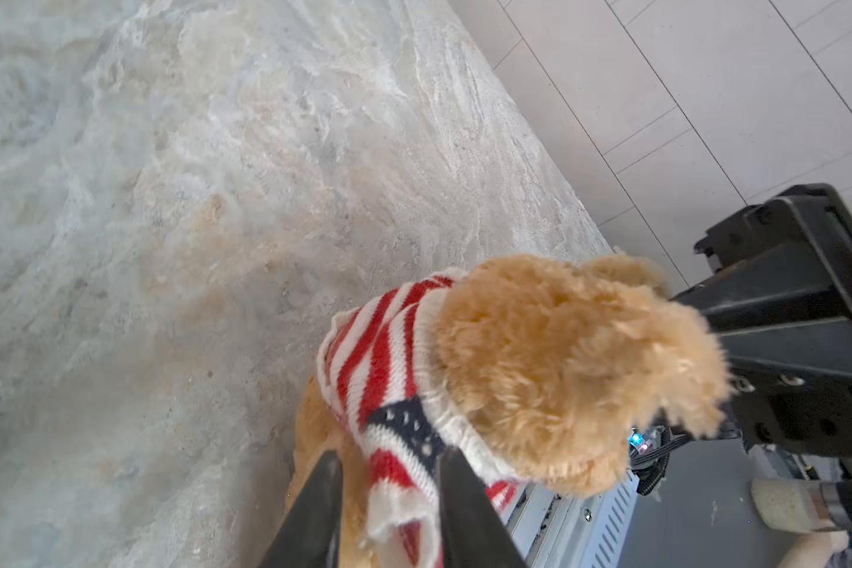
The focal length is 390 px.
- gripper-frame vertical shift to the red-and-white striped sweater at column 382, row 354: 3 centimeters down
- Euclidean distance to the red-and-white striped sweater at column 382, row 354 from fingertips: 7 centimeters
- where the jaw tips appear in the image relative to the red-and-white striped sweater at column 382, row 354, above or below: below
